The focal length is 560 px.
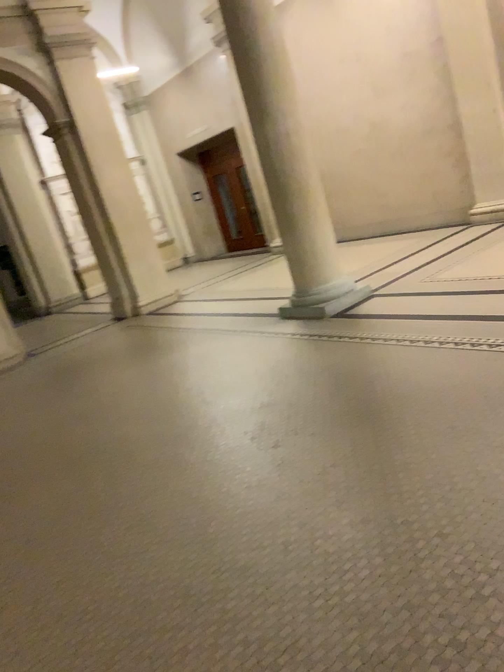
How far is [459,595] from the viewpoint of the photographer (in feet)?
5.89

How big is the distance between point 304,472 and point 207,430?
102 cm

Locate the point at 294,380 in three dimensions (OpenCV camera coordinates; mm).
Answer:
(318, 381, 4098)

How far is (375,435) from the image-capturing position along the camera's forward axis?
2.96 m

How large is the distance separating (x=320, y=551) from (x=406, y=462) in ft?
2.23

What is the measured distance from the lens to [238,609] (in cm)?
202

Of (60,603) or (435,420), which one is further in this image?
(435,420)

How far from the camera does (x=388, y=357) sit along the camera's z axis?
13.1 feet

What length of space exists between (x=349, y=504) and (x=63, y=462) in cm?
220

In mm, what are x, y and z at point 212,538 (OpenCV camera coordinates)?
(-168, 927, 2477)

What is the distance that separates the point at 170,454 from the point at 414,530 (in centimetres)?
173

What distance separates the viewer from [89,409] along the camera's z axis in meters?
4.78

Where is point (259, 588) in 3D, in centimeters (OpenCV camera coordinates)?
(3, 97, 209)

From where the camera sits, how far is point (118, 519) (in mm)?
2861

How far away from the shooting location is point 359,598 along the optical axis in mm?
1903

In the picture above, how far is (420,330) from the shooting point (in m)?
4.29

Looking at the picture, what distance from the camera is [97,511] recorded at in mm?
3006

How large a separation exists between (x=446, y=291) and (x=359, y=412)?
7.19ft

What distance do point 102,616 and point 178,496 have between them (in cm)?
81
